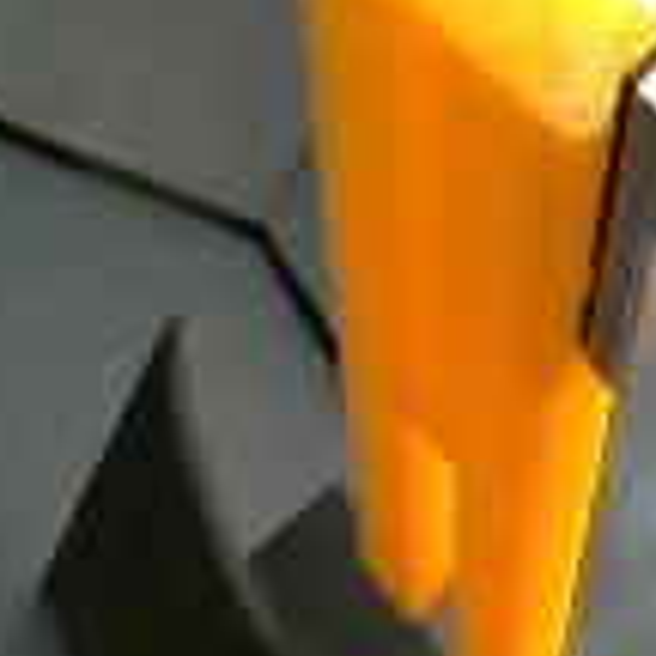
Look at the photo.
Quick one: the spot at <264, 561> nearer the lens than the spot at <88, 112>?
yes

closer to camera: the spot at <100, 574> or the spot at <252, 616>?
spot at <252, 616>

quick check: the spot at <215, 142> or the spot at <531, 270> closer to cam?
spot at <531, 270>

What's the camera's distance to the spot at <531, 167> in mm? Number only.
114

